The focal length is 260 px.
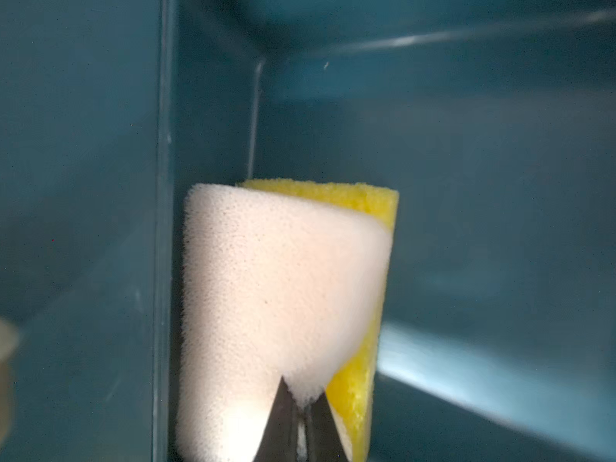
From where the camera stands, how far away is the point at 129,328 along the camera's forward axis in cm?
7.0

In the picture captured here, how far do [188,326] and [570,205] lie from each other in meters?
0.141

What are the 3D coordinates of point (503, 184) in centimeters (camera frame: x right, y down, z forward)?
(7.3, -1.6, 9.8)

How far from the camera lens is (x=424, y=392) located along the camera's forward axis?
0.114 meters

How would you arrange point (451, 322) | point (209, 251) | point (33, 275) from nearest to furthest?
point (33, 275) → point (209, 251) → point (451, 322)

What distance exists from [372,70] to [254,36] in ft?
0.176

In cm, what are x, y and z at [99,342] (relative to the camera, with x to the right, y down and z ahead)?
(-5.3, 2.6, 6.4)

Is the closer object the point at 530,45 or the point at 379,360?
the point at 530,45

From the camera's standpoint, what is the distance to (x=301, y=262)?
0.079 metres

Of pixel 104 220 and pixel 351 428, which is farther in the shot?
pixel 351 428

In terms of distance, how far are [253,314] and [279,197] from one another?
0.117ft

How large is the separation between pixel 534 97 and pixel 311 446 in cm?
12.4

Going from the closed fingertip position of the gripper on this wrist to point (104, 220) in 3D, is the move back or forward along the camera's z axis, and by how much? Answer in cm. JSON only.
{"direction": "back", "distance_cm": 3.5}

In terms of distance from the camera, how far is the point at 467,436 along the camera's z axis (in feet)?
0.353

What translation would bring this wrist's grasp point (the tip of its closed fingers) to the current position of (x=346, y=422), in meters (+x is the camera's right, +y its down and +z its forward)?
(0.015, 0.015, 0.001)

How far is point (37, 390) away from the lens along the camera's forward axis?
56mm

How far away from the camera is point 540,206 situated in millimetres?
94

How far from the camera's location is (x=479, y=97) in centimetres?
9.9

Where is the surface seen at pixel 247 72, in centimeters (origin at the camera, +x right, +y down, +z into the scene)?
(-3.0, -7.4, 12.9)

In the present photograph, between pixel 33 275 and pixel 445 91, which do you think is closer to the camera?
pixel 33 275

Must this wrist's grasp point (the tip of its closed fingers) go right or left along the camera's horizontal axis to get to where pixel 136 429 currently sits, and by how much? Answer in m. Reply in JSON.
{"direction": "left", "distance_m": 0.052}

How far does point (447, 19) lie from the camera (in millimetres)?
97

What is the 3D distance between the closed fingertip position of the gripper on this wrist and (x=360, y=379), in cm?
2.1

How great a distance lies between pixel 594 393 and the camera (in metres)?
0.090

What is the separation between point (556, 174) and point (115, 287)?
0.466ft

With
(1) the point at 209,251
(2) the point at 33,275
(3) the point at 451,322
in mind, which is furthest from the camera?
(3) the point at 451,322

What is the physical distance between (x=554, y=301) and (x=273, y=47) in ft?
0.494
